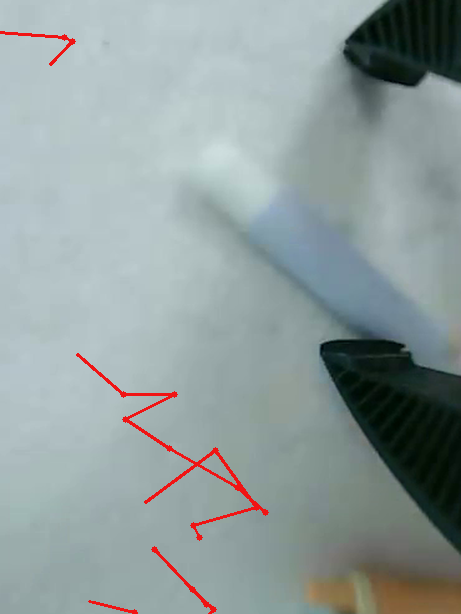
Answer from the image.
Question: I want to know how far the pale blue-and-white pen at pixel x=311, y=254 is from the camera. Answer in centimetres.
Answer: 13.6 centimetres.

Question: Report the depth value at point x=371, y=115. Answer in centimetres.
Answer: 14.0 centimetres.

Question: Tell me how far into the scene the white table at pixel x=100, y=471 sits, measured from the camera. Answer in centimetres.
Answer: 13.0 centimetres.

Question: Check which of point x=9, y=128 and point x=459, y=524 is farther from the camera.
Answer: Point x=9, y=128.

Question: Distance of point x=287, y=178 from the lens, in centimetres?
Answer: 13.5 centimetres.

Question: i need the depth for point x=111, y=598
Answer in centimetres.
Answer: 13.4 centimetres.

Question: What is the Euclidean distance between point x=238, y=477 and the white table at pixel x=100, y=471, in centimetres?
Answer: 3.4 centimetres.

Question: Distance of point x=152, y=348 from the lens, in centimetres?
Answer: 13.0 centimetres.

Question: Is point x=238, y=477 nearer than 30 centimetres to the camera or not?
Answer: Yep.

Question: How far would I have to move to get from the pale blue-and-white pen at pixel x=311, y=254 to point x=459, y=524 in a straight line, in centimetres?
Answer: 7.0 centimetres.

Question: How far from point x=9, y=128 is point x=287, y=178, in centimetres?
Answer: 6.2 centimetres.

